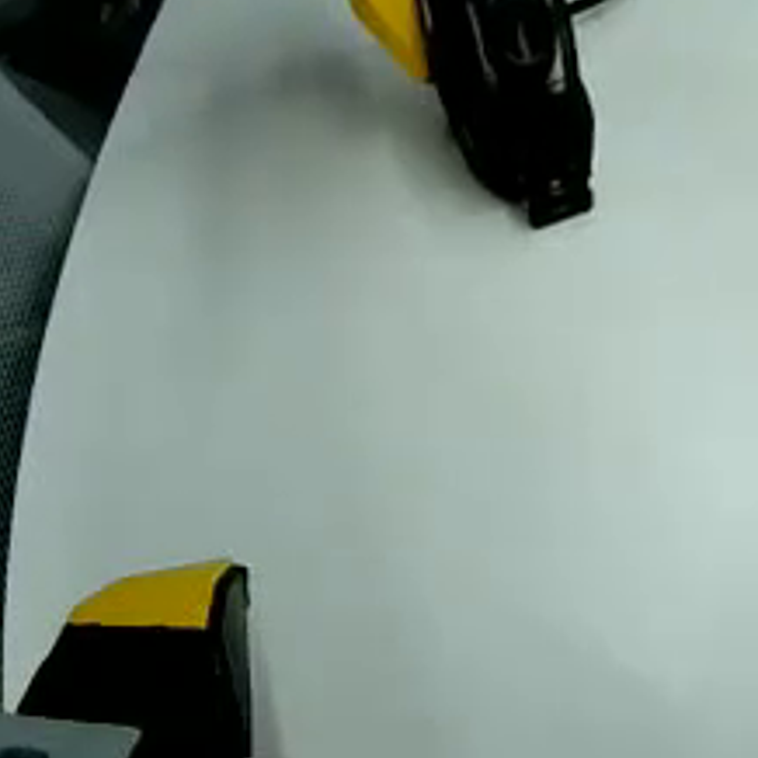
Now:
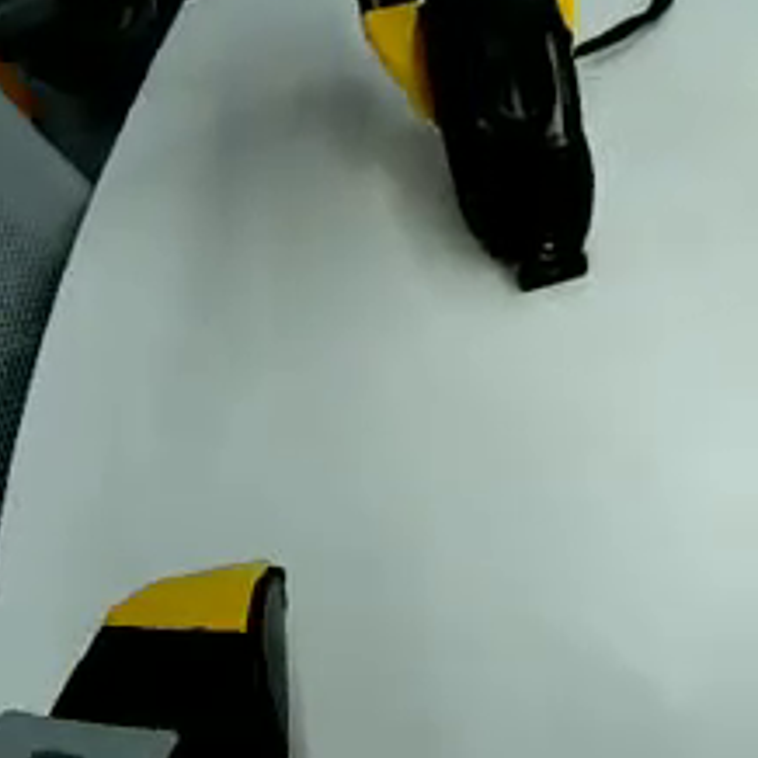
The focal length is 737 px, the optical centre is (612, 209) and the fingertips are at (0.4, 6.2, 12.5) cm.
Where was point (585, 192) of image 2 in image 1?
[586, 134]
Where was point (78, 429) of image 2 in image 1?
[85, 408]
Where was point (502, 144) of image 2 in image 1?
[502, 93]
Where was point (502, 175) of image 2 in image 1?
[502, 120]
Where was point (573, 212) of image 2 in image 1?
[576, 152]
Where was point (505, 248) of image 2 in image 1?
[509, 189]
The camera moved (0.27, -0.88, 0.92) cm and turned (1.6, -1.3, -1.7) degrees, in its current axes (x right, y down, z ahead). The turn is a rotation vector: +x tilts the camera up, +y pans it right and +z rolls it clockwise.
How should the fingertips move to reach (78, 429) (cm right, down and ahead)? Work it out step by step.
In image 1: (85, 408)
Lens distortion: too large to triangulate
Depth by eye ≈ 19.0 cm
Right of the camera ≈ -17.8 cm
Down from the camera ≈ 7.3 cm
From the fingertips = (right, down, depth) - fingertips = (-17.8, 7.3, 19.0) - (0.4, 6.2, 12.5) = (-18.2, 1.1, 6.5) cm
If I closed now, would that point be between the fingertips? no
